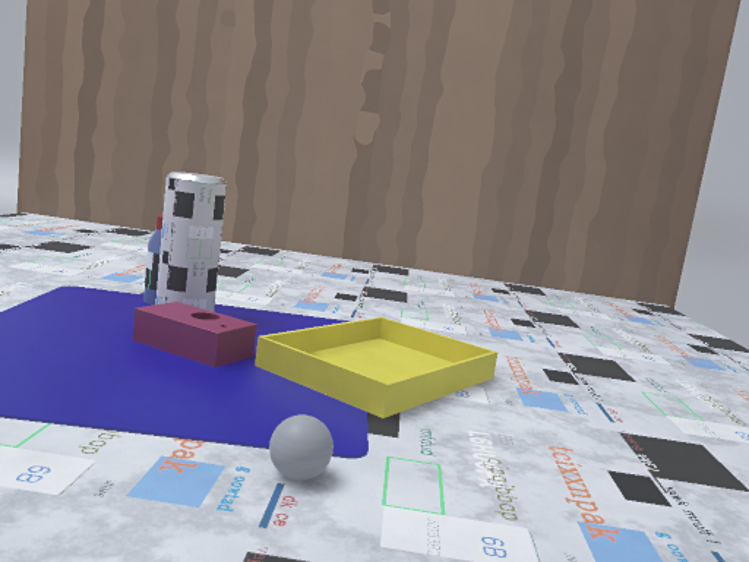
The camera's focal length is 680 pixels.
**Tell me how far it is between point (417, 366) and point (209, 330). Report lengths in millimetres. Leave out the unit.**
176

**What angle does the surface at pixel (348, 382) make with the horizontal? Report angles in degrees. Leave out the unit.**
90

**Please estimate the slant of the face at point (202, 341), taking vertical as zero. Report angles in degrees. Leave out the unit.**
0

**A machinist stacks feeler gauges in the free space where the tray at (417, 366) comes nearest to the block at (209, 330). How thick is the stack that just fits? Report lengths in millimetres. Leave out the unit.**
16

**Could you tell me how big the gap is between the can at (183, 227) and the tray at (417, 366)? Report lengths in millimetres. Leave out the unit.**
111

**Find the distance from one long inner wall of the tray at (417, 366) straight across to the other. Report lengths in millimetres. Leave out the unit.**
119

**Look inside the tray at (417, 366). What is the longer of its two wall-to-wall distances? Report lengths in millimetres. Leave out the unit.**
153

